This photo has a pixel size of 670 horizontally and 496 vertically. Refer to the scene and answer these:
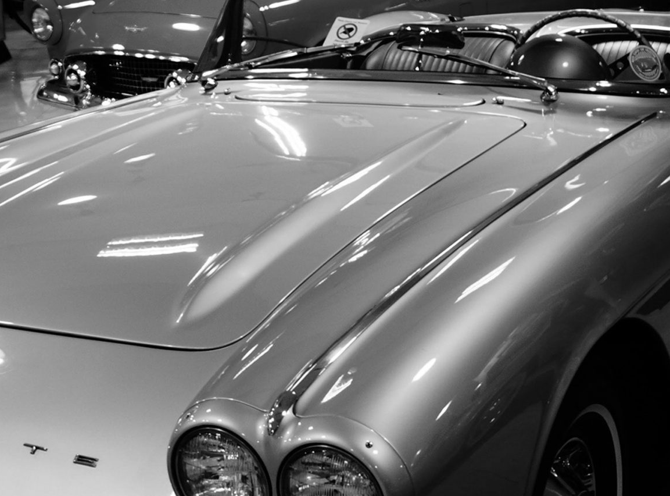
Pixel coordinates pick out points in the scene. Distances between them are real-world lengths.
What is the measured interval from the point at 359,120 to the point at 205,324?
944 millimetres

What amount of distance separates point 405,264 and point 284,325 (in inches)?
9.6

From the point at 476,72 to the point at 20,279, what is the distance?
1269mm

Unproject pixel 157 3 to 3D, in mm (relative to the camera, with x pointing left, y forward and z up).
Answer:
(796, 5740, 1091)

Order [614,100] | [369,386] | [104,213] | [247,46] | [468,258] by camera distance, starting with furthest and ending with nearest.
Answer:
[247,46]
[614,100]
[104,213]
[468,258]
[369,386]

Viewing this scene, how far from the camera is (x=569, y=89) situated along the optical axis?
2760 mm

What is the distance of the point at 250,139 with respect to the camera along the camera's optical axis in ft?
8.54

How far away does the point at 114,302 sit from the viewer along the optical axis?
1925mm

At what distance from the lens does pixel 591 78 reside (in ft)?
9.13

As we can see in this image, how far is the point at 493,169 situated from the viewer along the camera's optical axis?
2.32 meters

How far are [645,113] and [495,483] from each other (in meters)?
1.20

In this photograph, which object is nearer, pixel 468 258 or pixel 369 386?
pixel 369 386

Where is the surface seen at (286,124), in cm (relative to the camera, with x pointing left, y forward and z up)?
(10, 270, 26)

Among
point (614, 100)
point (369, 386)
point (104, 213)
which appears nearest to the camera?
point (369, 386)

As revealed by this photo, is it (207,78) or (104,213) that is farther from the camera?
(207,78)

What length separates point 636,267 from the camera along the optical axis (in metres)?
2.08

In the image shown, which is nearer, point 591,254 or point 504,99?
point 591,254

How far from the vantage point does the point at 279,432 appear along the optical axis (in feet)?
4.99

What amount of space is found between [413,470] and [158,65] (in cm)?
430

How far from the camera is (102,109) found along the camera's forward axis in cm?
320

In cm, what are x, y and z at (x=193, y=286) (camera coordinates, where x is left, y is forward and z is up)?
(22, 194, -6)

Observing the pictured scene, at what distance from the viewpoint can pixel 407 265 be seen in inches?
75.1

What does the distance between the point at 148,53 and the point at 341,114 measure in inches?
119
